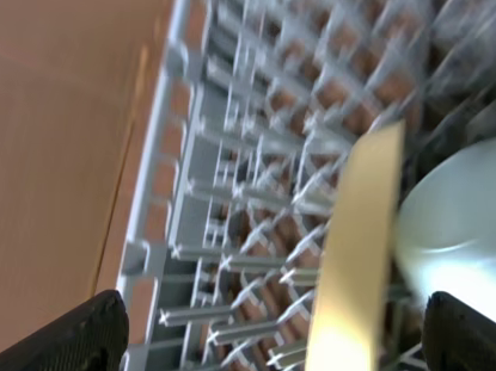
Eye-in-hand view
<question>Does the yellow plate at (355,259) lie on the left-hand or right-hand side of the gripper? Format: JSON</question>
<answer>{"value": "right"}</answer>
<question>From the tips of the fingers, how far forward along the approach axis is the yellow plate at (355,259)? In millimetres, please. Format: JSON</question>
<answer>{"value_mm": 49}</answer>
